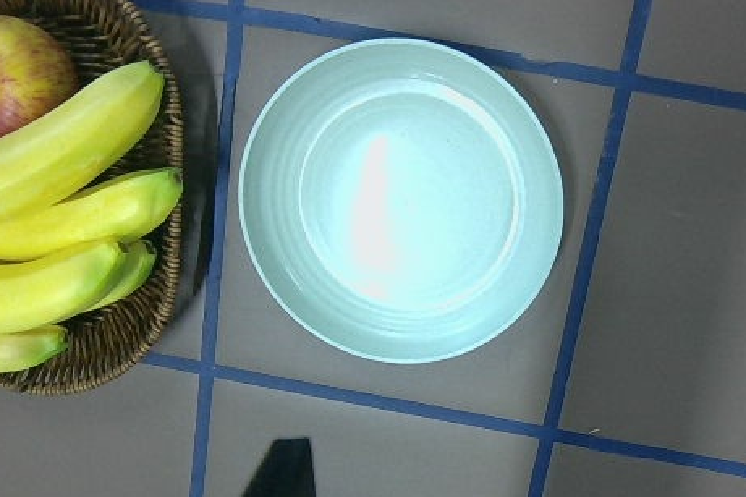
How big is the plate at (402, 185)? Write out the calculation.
True span ≈ 19.6 cm
Edges: (238, 200), (562, 200)
Span in pixels = 562 - 238 = 324 px
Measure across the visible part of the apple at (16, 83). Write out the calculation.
True span ≈ 6.1 cm
Edges: (16, 18), (16, 127)
Span in pixels = 127 - 18 = 109 px
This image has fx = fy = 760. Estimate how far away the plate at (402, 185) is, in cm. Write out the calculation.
Depth = focal length · true span / span in pixels = 760 · 19.6 / 324 = 46.0 cm
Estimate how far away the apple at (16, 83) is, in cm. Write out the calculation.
Depth = focal length · true span / span in pixels = 760 · 6.1 / 109 = 42.5 cm
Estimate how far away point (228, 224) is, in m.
0.49
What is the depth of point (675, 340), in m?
0.49
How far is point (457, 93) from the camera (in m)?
0.45
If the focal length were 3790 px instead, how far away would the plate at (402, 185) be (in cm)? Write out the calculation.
Depth = focal length · true span / span in pixels = 3790 · 19.6 / 324 = 229.3 cm
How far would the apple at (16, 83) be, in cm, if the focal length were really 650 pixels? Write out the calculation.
Depth = focal length · true span / span in pixels = 650 · 6.1 / 109 = 36.4 cm
